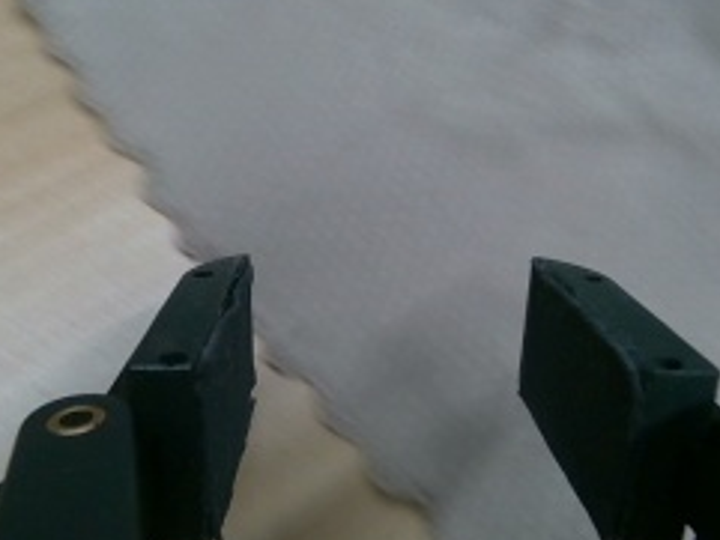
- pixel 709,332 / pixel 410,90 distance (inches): 3.2
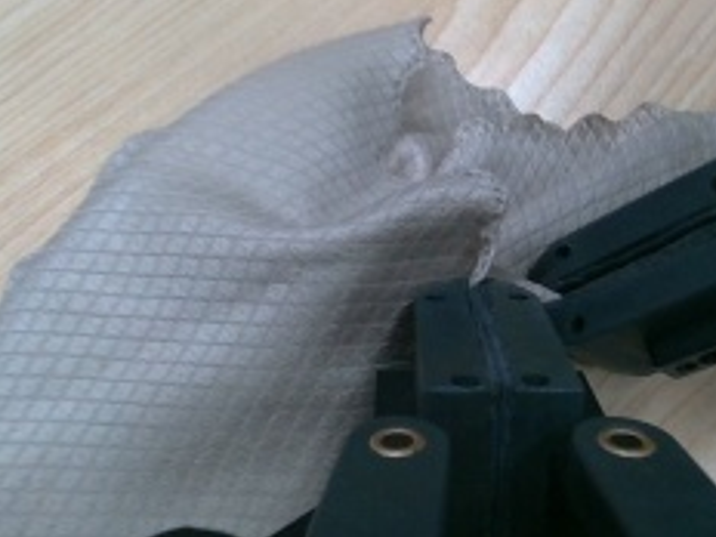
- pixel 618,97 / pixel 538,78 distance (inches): 0.7
